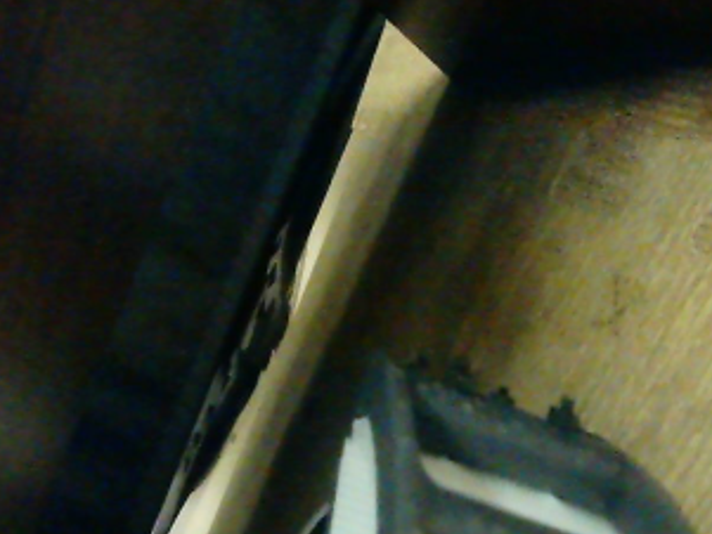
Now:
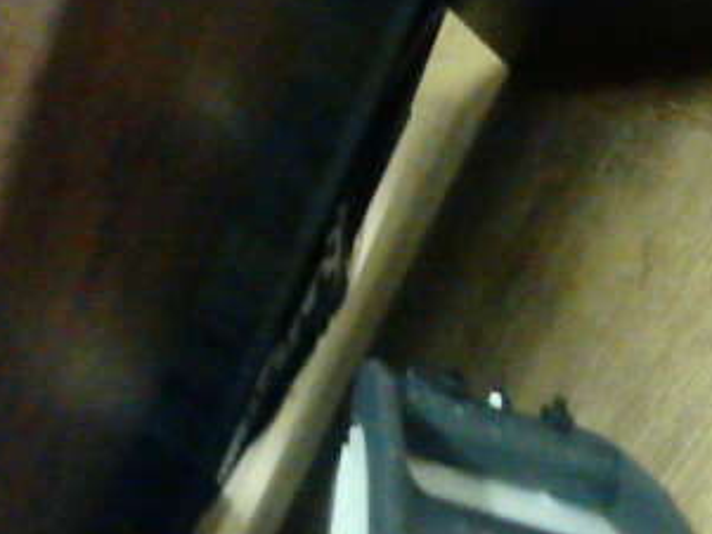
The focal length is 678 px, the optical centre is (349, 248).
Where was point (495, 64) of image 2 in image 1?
[434, 73]
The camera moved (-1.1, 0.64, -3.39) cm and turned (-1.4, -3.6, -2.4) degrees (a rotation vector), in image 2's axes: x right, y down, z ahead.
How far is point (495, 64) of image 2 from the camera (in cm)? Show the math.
Same point in image 1: (434, 73)
Lens distortion: small
With the camera's turn undone = (434, 73) rotated by (1.4, 3.6, 2.4) degrees = (486, 58)
Disparity in x = 486 − 495 = -9 px, too small to triangulate
Estimated depth ≈ 37.9 cm
